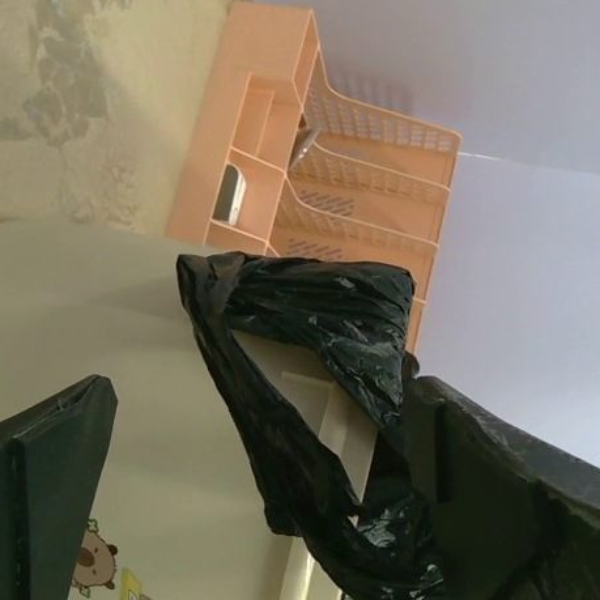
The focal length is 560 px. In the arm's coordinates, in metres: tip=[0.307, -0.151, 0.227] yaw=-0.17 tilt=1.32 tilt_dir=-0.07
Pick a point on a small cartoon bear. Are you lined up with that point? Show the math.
Small cartoon bear: at (96, 566)
Where the gripper would land if lowered vertically: (257, 384)
Error right in the picture ≈ -0.021 m
Error up in the picture ≈ -0.106 m
Picture right, in the arm's axes = (cos(yaw), sin(yaw)) = (cos(-0.17), sin(-0.17)) = (0.986, -0.169)
Picture up, in the arm's axes = (-sin(yaw), cos(yaw)) = (0.169, 0.986)
Move = error right * picture right + error up * picture up = -0.021 * (0.986, -0.169) + (-0.106) * (0.169, 0.986) = (-0.039, -0.101) m
Goal = tip + move = (0.307, -0.151) + (-0.039, -0.101) = (0.268, -0.252) m
Distance to move = sqrt((-0.039)^2 + (-0.101)^2) = 0.108 m
Lined up (within 0.02 m)? 0.108 >= 0.02, so no
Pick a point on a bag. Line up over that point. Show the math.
Bag: at (326, 306)
Where the gripper would land if lowered vertically: (257, 384)
Error right in the picture ≈ 0.074 m
Error up in the picture ≈ -0.038 m (measured parallel to the ground, though from here the point appears above the landing spot)
Picture right, in the arm's axes = (cos(yaw), sin(yaw)) = (cos(-0.17), sin(-0.17)) = (0.986, -0.169)
Picture up, in the arm's axes = (-sin(yaw), cos(yaw)) = (0.169, 0.986)
Move = error right * picture right + error up * picture up = 0.074 * (0.986, -0.169) + (-0.038) * (0.169, 0.986) = (0.067, -0.050) m
Goal = tip + move = (0.307, -0.151) + (0.067, -0.050) = (0.374, -0.201) m
Distance to move = sqrt(0.067^2 + (-0.050)^2) = 0.084 m
Lined up before moving (within 0.02 m)? 0.084 >= 0.02, so no
